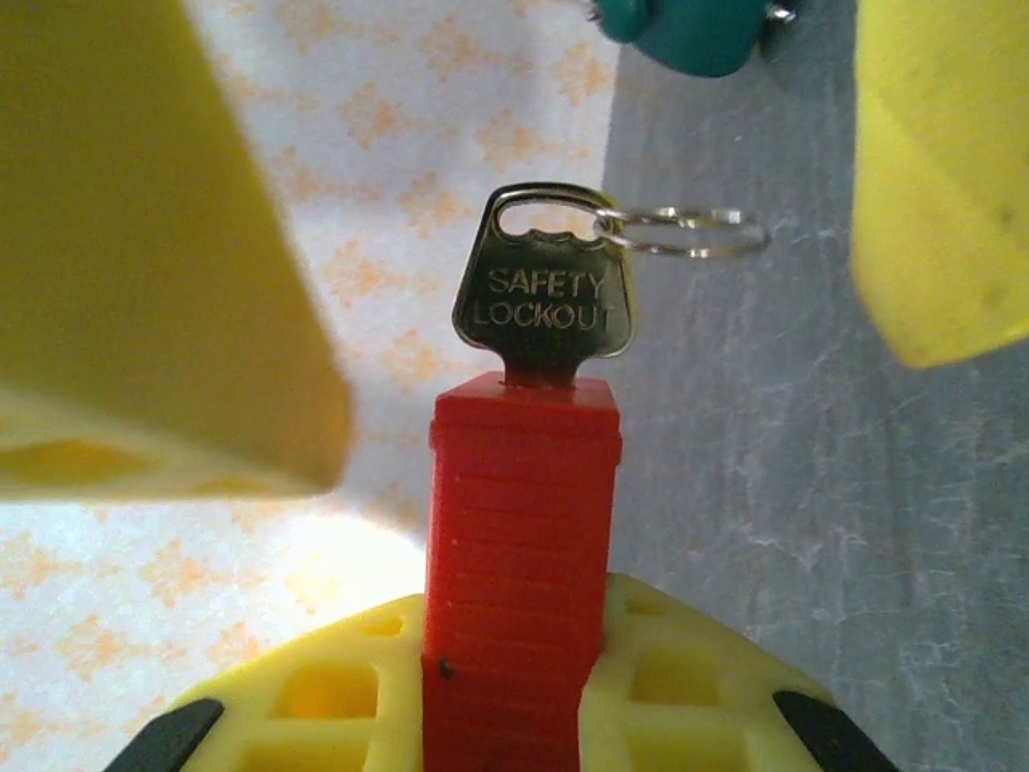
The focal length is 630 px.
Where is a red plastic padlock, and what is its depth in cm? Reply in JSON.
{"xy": [523, 515], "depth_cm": 6.6}
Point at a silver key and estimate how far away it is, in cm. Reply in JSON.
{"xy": [542, 296], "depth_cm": 8.2}
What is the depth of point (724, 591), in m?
0.310
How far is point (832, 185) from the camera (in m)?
0.265
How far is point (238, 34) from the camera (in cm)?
54.1
